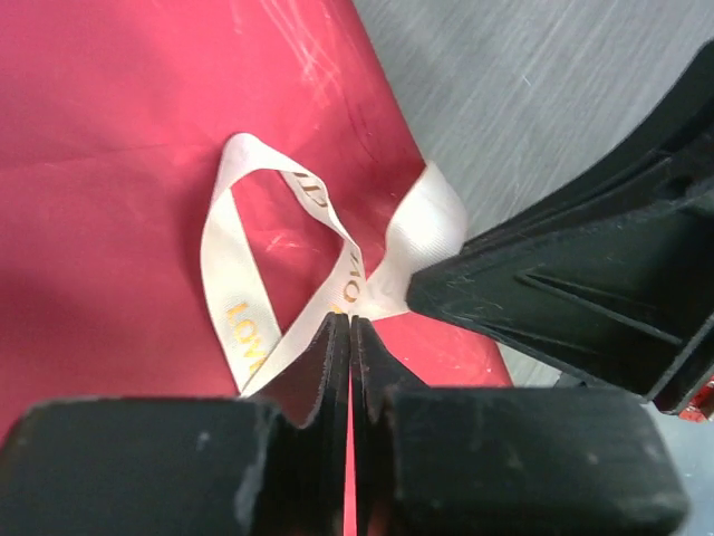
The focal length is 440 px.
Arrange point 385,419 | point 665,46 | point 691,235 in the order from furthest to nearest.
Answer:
point 665,46 → point 691,235 → point 385,419

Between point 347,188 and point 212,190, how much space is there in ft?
0.185

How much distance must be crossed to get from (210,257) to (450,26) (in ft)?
0.584

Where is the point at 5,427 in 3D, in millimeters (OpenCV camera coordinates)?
(-111, 49, 136)

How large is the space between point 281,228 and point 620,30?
284 mm

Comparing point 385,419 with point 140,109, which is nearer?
point 385,419

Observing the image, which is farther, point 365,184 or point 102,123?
point 365,184

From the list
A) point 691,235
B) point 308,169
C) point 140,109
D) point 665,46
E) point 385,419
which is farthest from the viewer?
point 665,46

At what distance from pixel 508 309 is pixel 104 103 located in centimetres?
14.2

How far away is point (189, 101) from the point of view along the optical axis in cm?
14.6

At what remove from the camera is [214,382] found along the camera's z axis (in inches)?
6.80

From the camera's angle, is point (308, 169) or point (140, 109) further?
point (308, 169)

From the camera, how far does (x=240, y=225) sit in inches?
6.54

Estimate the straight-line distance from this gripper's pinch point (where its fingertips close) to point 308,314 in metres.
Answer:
0.044

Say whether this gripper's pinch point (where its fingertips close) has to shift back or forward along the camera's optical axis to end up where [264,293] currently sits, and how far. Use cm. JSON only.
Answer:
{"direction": "forward", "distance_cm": 2.9}

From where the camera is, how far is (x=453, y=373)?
23.9 cm

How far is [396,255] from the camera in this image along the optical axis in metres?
0.179

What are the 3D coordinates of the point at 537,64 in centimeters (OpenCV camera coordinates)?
(11.0, -12.7, 26.6)

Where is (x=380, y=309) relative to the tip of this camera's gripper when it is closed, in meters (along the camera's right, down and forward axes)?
(0.014, -0.001, 0.046)

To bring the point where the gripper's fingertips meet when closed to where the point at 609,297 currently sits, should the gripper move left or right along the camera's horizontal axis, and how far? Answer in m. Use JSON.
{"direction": "right", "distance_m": 0.080}

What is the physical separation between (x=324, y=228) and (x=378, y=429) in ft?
0.487

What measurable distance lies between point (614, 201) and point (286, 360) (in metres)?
0.135

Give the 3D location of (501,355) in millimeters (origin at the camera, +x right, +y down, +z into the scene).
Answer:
(89, 53, 271)

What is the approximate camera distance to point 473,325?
146mm

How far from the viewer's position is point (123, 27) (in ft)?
0.428

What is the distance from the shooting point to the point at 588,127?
299mm

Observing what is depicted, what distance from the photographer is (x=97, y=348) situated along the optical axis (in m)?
0.147
